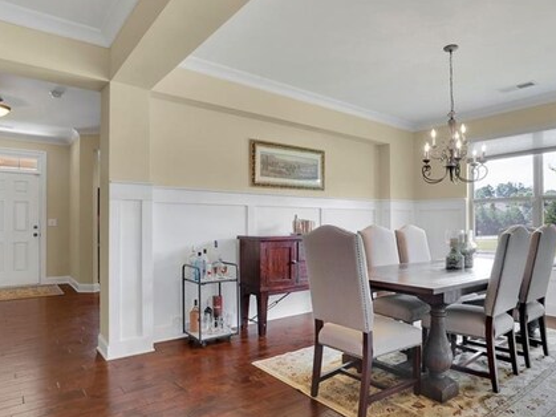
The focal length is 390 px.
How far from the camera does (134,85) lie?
3439 millimetres

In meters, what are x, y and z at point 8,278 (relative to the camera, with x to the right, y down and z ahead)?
(-4.39, 1.16, 6.74)

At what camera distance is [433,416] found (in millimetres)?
2091

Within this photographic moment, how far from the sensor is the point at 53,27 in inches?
120

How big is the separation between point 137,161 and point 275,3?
5.61ft

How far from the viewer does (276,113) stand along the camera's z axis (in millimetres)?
4337

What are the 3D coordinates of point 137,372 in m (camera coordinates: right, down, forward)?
(-1.04, 1.23, 2.94)

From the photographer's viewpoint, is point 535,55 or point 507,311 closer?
point 507,311

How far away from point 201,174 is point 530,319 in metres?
3.26

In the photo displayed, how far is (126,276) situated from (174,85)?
1.76m

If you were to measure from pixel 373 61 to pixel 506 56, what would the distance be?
1.20m

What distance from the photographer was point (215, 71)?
3.90 m

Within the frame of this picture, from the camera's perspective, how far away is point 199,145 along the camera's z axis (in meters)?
4.11

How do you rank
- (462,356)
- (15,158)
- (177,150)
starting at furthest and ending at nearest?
(15,158), (177,150), (462,356)

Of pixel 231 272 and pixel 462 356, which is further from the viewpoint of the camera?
pixel 231 272

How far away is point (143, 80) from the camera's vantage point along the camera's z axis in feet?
10.9

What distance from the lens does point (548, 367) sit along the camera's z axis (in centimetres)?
269

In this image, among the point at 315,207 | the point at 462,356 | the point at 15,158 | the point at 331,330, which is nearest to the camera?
the point at 331,330

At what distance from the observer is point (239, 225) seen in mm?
4308

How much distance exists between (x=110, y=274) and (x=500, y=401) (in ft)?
9.94

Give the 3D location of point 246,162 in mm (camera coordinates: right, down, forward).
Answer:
(-338, -507, 4401)

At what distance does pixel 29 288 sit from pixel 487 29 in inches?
285

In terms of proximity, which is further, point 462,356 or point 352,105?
point 352,105
